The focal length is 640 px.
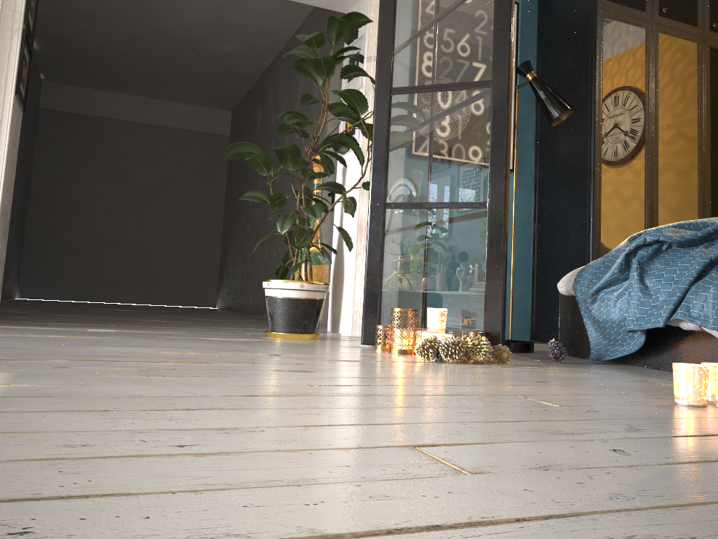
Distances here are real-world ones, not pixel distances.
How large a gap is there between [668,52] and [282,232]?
2966 mm

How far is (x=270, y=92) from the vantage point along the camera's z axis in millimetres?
7457

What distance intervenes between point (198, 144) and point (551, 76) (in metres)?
6.40

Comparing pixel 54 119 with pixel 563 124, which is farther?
pixel 54 119

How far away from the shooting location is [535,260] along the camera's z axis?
176 inches

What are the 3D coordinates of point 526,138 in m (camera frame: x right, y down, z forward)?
(1.19, -0.94, 4.53)

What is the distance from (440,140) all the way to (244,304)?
5.36 metres

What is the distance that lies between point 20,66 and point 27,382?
2.59 meters

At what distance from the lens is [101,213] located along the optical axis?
29.7 ft

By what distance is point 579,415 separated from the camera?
4.37 feet

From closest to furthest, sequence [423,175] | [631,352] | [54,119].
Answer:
[631,352] < [423,175] < [54,119]

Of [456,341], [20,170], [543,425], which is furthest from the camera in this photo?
[20,170]

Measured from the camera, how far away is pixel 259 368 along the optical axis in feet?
6.14

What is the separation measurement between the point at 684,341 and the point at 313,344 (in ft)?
5.05

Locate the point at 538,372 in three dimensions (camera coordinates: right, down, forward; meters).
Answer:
(0.61, 0.35, 2.23)

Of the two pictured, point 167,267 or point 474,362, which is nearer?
point 474,362

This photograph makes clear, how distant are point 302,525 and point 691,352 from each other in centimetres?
230

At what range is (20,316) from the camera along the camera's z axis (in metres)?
4.01

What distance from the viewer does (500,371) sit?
2166mm

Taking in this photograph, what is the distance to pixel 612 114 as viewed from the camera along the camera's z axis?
4.06 metres

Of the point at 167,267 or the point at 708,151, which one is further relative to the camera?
the point at 167,267

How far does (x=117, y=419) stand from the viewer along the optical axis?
1.03 meters

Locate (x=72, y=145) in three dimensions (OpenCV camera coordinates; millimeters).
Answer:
(-4008, -1734, 8909)
